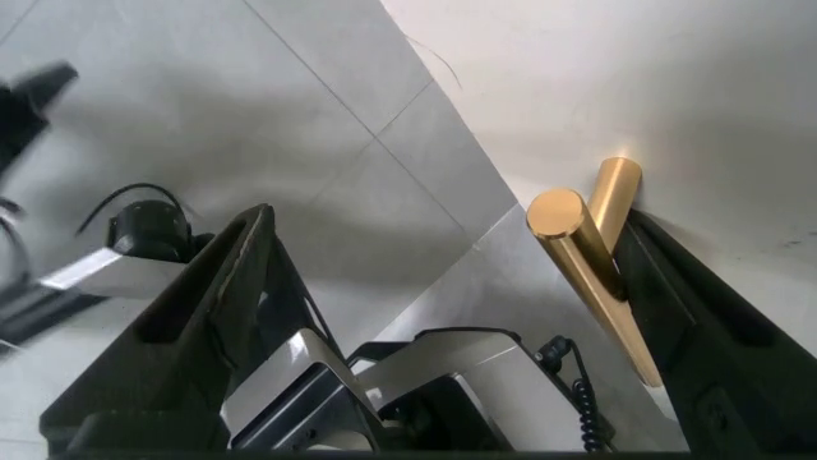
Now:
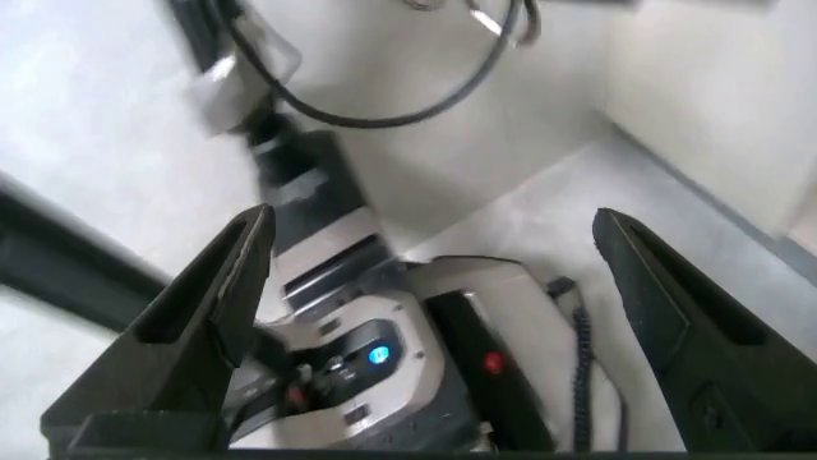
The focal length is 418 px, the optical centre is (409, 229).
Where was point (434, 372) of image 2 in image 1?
out of view
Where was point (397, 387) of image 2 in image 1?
out of view
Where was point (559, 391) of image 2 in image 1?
out of view
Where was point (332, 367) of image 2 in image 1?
out of view
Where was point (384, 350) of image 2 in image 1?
out of view
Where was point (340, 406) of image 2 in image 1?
out of view
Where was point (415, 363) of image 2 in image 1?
out of view
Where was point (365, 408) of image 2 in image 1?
out of view
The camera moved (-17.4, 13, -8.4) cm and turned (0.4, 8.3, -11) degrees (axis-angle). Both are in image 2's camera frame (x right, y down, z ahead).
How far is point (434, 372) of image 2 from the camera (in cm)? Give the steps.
In image 1: out of view, so can't triangulate
Estimated depth ~ 53.9 cm
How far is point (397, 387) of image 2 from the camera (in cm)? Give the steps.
In image 1: out of view, so can't triangulate
Estimated depth ~ 52.8 cm
